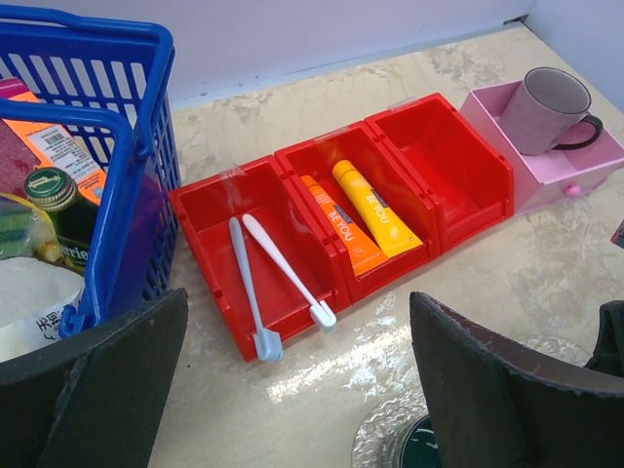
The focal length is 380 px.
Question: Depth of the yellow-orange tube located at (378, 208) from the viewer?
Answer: 0.436 meters

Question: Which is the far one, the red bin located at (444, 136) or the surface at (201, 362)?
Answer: the red bin located at (444, 136)

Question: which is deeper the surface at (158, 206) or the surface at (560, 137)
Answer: the surface at (560, 137)

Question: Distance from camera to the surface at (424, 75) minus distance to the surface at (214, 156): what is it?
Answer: 0.121 meters

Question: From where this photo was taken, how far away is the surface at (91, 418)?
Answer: 0.083 meters

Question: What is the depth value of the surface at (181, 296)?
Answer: 0.141 meters

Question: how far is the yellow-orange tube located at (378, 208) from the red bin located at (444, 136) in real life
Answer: 0.154 meters

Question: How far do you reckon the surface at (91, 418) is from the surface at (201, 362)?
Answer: 0.315 meters

